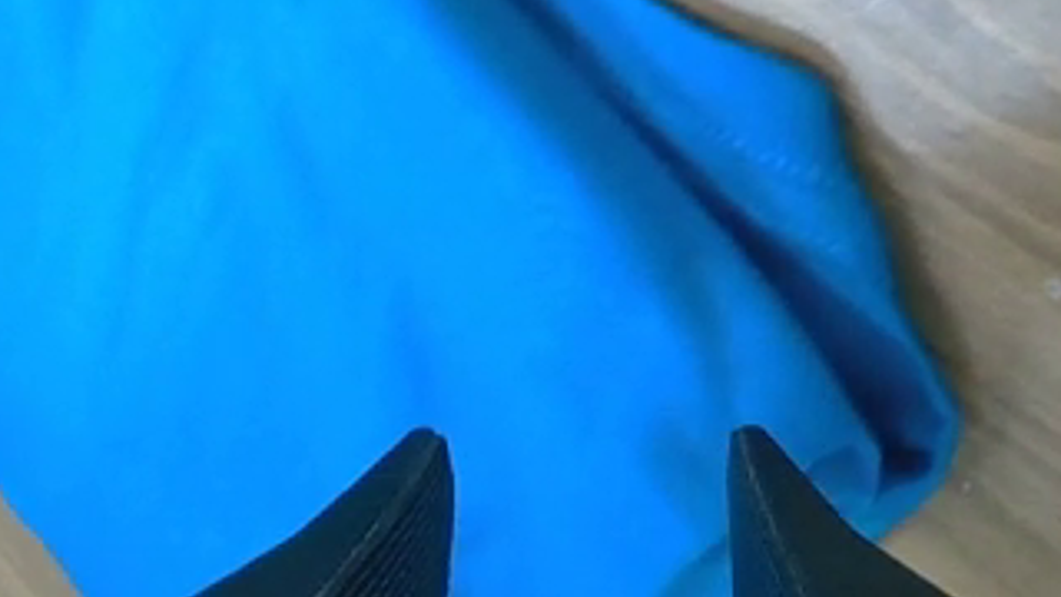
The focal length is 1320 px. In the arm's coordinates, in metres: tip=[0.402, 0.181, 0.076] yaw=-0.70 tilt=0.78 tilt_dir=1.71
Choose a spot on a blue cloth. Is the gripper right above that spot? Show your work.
Blue cloth: pixel (270, 154)
Spot straight below the gripper: (779, 333)
Error right in the image ≈ -0.101 m
Error up in the image ≈ 0.010 m
Image right, in the arm's axes = (cos(yaw), sin(yaw)) = (cos(-0.70), sin(-0.70)) = (0.765, -0.644)
Image up, in the arm's axes = (-sin(yaw), cos(yaw)) = (0.644, 0.765)
Move = error right × image right + error up × image up = -0.101 × (0.765, -0.644) + 0.010 × (0.644, 0.765) = (-0.071, 0.073) m
Target = tip + move = (0.402, 0.181) + (-0.071, 0.073) = (0.331, 0.254) m
Length of the move = √((-0.071)² + 0.073²) = 0.102 m
Lined up (within 0.02 m)? 0.102 ≥ 0.02, so no
